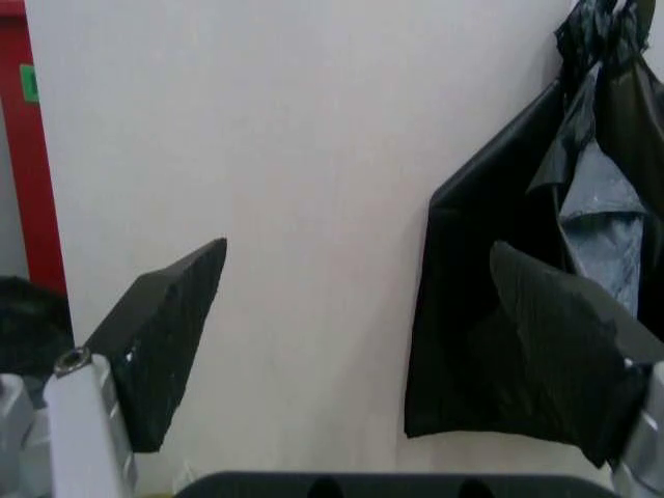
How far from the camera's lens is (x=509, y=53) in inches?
14.73

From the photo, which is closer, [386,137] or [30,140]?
[386,137]

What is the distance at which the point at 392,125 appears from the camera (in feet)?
1.29

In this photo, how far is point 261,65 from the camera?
1.227 feet

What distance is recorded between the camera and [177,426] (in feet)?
1.62

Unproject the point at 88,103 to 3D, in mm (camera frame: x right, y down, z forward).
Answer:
(-273, -125, 379)

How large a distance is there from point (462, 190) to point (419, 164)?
0.05m

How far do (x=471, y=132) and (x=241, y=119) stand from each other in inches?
10.58

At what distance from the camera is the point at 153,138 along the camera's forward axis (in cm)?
39.0

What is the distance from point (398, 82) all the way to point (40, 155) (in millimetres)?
543

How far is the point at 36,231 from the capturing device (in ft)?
1.80

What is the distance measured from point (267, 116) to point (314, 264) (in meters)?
0.15

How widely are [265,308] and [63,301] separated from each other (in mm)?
326

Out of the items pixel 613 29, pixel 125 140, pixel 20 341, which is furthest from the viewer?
pixel 20 341

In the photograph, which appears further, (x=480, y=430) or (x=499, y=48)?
(x=480, y=430)

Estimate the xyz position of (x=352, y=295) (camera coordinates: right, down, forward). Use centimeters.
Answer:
(3.0, 4.4, 44.5)

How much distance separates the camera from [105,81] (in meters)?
0.37

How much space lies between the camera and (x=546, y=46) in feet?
1.22

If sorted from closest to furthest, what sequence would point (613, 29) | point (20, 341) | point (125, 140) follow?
point (613, 29)
point (125, 140)
point (20, 341)

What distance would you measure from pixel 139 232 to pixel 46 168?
24.3 cm

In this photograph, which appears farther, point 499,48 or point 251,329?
point 251,329

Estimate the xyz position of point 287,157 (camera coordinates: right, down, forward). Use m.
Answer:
(-0.049, -0.083, 0.399)

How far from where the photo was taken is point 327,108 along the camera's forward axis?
1.268 feet
